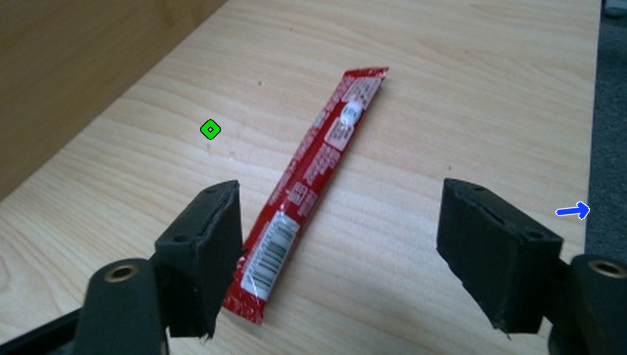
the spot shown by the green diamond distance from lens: 7.3 inches.
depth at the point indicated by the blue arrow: 5.6 inches.
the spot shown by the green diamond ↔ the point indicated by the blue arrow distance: 7.5 inches.
